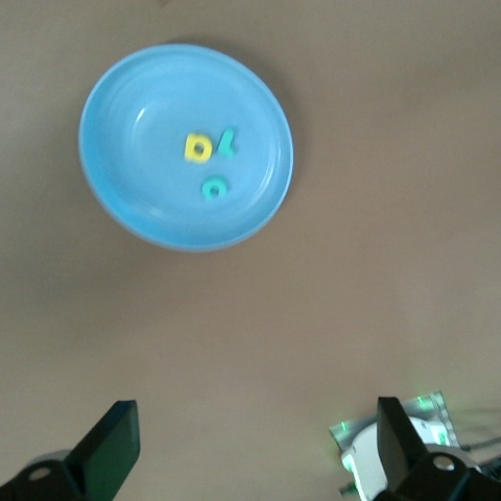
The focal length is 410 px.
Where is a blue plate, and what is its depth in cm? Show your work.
Position in the image: (186, 138)
Edges: (79, 147), (292, 147)
Size in the image = 292 - 79 = 213 px
True size: about 19.6 cm
Depth = focal length * true size / size in the image = 410 * 19.6 / 213 = 37.7 cm
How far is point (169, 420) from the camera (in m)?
0.622
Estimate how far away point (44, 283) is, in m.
0.471
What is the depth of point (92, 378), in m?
0.560
